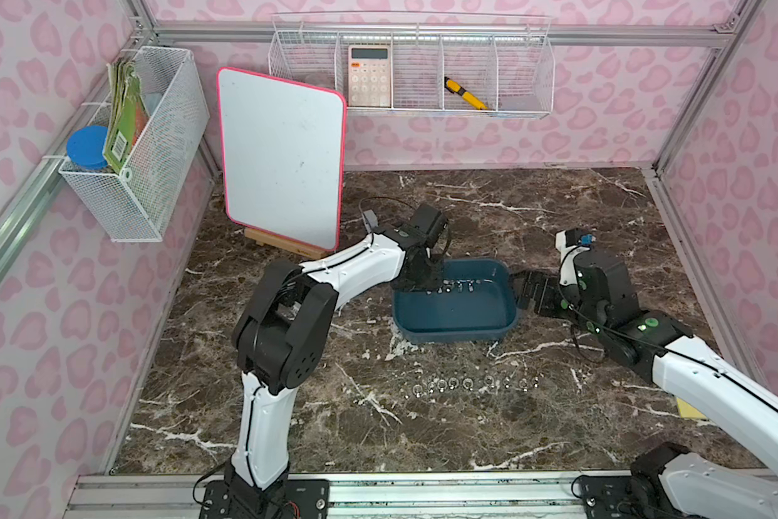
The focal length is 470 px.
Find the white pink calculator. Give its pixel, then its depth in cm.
(370, 65), 96.4 cm
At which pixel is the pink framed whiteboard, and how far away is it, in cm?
(289, 150), 139.9 cm
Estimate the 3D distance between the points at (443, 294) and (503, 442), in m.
0.302
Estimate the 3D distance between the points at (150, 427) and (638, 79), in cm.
122.5
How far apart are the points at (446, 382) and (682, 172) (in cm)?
82.5
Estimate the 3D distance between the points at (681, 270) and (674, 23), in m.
0.526
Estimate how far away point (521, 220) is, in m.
1.124
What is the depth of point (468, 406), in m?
0.847
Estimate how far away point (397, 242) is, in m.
0.710
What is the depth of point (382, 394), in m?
0.864
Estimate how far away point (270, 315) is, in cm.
56.1
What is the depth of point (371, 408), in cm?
84.8
